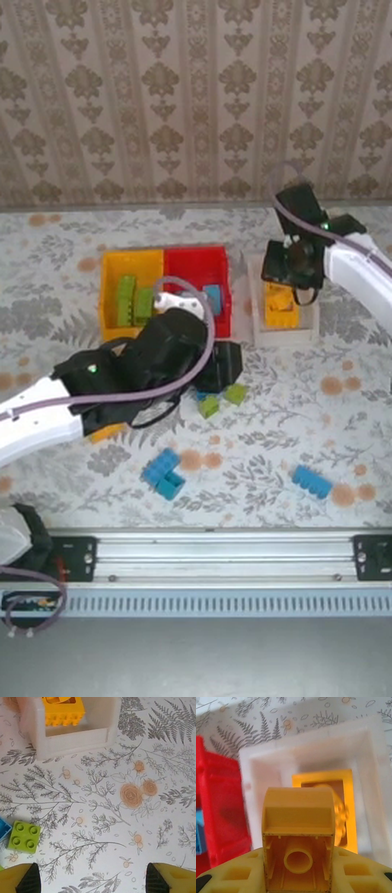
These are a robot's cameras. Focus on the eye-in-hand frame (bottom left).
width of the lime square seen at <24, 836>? 33 mm
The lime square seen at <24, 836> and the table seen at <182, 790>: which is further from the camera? The table
